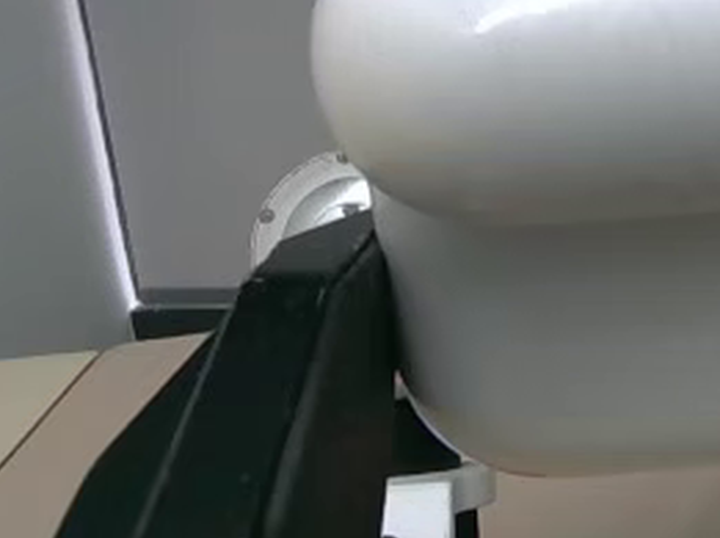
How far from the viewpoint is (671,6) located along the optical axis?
6.9 centimetres

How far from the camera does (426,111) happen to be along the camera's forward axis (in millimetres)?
73

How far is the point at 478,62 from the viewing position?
71mm

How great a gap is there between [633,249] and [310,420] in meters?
0.028

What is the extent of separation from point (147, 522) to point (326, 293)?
23 mm

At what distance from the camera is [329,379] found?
3.02 inches

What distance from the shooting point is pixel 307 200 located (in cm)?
30.7

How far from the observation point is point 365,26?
0.076 m

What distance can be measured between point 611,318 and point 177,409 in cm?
3.4

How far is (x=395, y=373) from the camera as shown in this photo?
0.099 meters

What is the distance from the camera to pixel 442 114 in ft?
0.238

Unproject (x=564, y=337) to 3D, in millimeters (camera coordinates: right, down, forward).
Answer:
(16, 6, 87)

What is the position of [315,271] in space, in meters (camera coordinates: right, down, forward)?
(-0.003, 0.000, 0.087)

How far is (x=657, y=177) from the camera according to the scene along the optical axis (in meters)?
0.073

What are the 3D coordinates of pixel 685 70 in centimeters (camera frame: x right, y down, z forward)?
(2.1, -1.3, 6.9)
